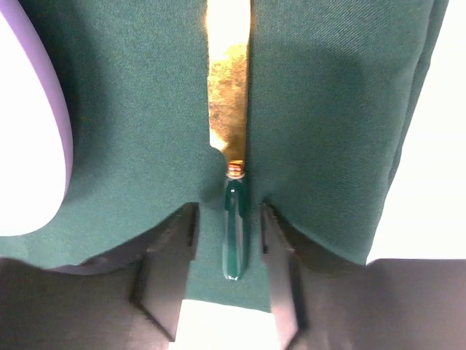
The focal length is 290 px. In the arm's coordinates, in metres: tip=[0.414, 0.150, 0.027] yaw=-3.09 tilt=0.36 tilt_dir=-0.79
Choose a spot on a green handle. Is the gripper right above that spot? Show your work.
Green handle: at (235, 196)
Spot straight below the gripper: (228, 209)
Gap right in the image: about 0.006 m
Gap up in the image: about 0.012 m
Image right, in the arm's axes = (cos(yaw), sin(yaw)) = (cos(-3.09), sin(-3.09)) = (-0.999, -0.052)
Image up, in the arm's axes = (-sin(yaw), cos(yaw)) = (0.052, -0.999)
Move = gap right * image right + gap up * image up = 0.006 * (-0.999, -0.052) + 0.012 * (0.052, -0.999) = (-0.005, -0.012) m
Goal = tip + move = (0.414, 0.150) + (-0.005, -0.012) = (0.409, 0.138) m
Length of the move = sqrt((-0.005)^2 + (-0.012)^2) = 0.013 m
Lined up (within 0.02 m)? 0.013 < 0.02, so yes
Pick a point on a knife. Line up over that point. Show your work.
Knife: at (228, 16)
Spot straight below the gripper: (228, 209)
Gap right in the image: about 0.003 m
Gap up in the image: about 0.089 m
Image right, in the arm's axes = (cos(yaw), sin(yaw)) = (cos(-3.09), sin(-3.09)) = (-0.999, -0.052)
Image up, in the arm's axes = (-sin(yaw), cos(yaw)) = (0.052, -0.999)
Move = gap right * image right + gap up * image up = 0.003 * (-0.999, -0.052) + 0.089 * (0.052, -0.999) = (0.002, -0.089) m
Goal = tip + move = (0.414, 0.150) + (0.002, -0.089) = (0.416, 0.061) m
Length of the move = sqrt(0.002^2 + (-0.089)^2) = 0.089 m
Already lined up (within 0.02 m)? 0.089 >= 0.02, so no
